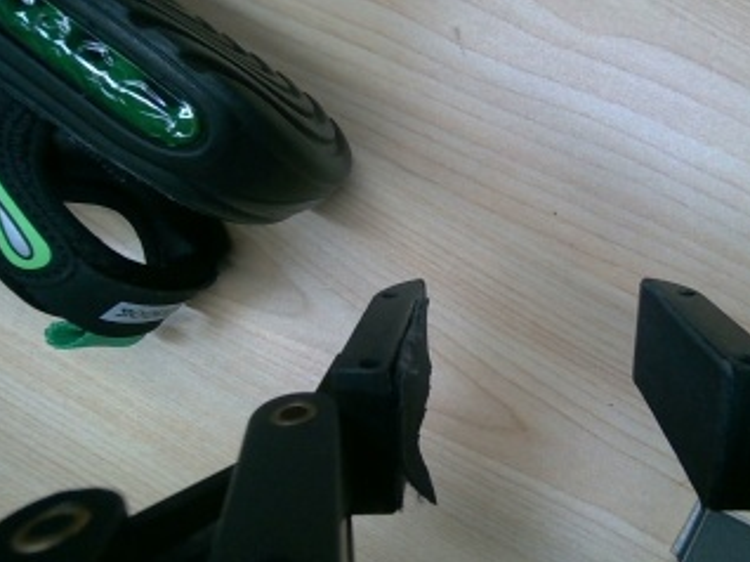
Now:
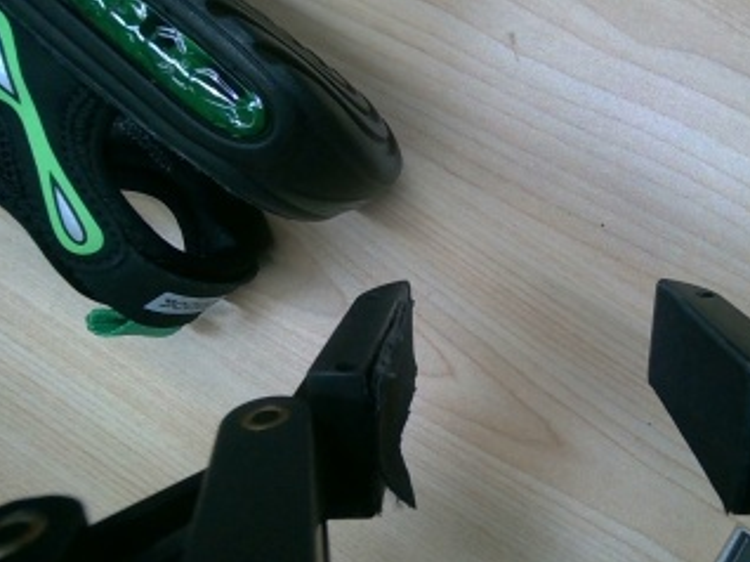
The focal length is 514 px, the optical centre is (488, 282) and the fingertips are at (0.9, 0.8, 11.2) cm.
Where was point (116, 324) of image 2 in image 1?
[75, 336]
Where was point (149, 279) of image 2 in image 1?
[102, 290]
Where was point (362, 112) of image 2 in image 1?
[302, 114]
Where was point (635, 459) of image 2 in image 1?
[598, 440]
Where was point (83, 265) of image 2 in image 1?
[34, 280]
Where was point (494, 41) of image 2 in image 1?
[439, 36]
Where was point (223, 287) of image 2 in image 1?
[181, 294]
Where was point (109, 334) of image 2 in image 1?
[69, 346]
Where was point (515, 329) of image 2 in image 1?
[475, 319]
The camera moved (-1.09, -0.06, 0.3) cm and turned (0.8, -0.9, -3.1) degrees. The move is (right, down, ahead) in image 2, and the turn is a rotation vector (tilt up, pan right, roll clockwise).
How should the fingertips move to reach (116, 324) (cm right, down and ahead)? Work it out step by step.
Same point in image 1: (75, 336)
Lens distortion: small
Without the rotation = (75, 336) rotated by (-0.8, 0.9, 3.1) degrees = (85, 321)
Shift in x = 85 - 116 = -31 px
Pixels from centre = 85 - 488 = -403 px
Depth = (focal length × move right - pixels from centre × move ahead) / shift = (514 × (-1.09) - (-403) × 0.3) / (-31) = (-560.26 - (-120.9)) / (-31) = -439.36 / (-31) = 14.2 cm
Right of the camera = (x - centre x) × depth / focal length = (116 - 488) × 14.2 / 514 = -10.3 cm
Down from the camera = (y - centre y) × depth / focal length = (324 - 282) × 14.2 / 514 = 1.2 cm
Offset = (right, down, depth) - fingertips = (-10.3, 1.2, 14.2) - (0.9, 0.8, 11.2) = (-11.2, 0.4, 3.0) cm
Between the fingers? no
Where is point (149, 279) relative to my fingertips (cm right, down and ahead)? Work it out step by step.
Same point in image 1: (102, 290)
Lens distortion: small
Without the rotation = (102, 290) rotated by (-0.8, 0.9, 3.1) degrees = (114, 277)
Shift in x = 114 - 149 = -35 px
Pixels from centre = 114 - 488 = -374 px
Depth = (focal length × move right - pixels from centre × move ahead) / shift = (514 × (-1.09) - (-374) × 0.3) / (-35) = (-560.26 - (-112.2)) / (-35) = -448.06 / (-35) = 12.8 cm
Right of the camera = (x - centre x) × depth / focal length = (149 - 488) × 12.8 / 514 = -8.4 cm
Down from the camera = (y - centre y) × depth / focal length = (279 - 282) × 12.8 / 514 = -0.1 cm
Offset = (right, down, depth) - fingertips = (-8.4, -0.1, 12.8) - (0.9, 0.8, 11.2) = (-9.3, -0.9, 1.6) cm
Between the fingers? no
